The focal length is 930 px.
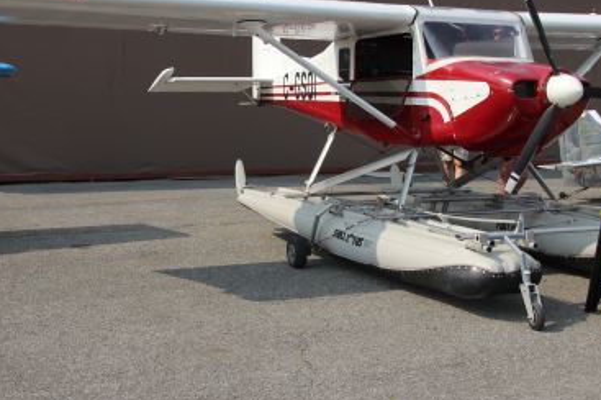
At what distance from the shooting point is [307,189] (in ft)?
33.8

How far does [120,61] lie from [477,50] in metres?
9.22

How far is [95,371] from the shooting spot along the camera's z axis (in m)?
5.48

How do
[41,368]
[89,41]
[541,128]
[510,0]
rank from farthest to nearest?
[510,0] → [89,41] → [541,128] → [41,368]

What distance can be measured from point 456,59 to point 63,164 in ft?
31.5

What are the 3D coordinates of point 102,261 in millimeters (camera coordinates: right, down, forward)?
(-1889, 581, 9026)

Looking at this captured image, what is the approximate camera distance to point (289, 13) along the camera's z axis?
8.65 metres

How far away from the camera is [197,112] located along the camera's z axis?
1716 cm

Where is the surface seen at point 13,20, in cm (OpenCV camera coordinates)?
(-252, -158, 821)

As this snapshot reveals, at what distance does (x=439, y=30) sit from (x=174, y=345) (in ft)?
14.4

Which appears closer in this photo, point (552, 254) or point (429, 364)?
point (429, 364)

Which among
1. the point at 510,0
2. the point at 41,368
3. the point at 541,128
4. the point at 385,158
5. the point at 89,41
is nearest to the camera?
the point at 41,368

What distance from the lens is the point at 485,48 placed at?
8.82 meters

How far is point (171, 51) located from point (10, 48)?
275 cm

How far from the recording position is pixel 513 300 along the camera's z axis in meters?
7.44

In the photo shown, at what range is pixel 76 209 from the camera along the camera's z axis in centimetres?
1297

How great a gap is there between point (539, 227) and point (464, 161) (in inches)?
52.0

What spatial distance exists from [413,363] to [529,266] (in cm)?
153

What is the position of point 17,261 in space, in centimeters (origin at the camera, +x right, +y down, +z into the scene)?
(-268, 58, 899)

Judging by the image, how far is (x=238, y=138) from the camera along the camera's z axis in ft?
57.3

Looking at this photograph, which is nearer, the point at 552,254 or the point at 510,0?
the point at 552,254

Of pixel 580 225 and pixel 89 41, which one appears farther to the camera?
pixel 89 41

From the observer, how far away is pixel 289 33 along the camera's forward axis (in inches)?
388
